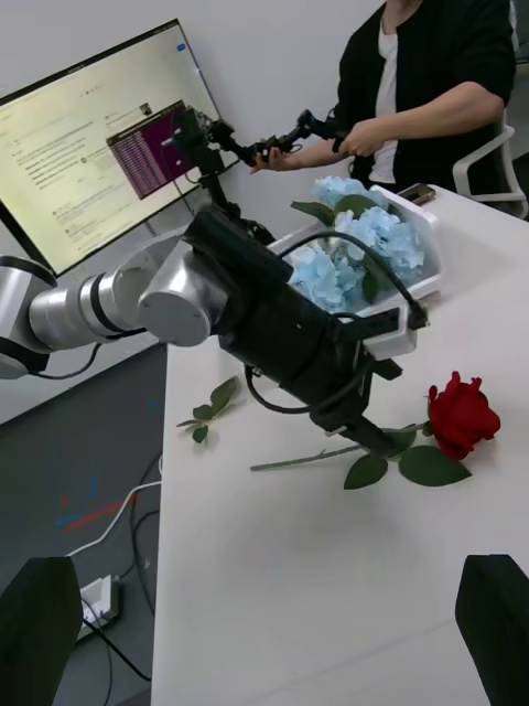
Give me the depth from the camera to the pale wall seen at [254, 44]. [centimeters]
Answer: Its depth is about 196.8 centimeters.
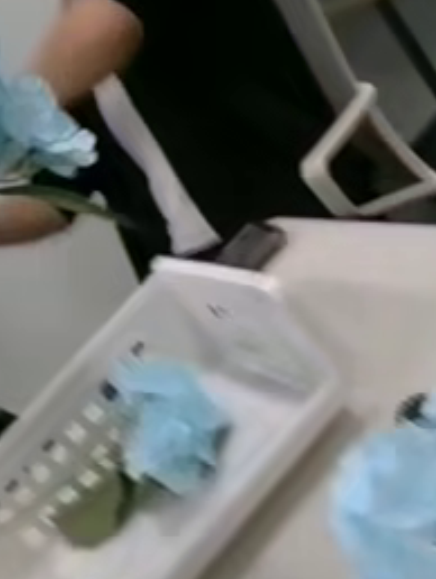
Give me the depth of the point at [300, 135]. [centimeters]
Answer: Its depth is about 135.4 centimeters.
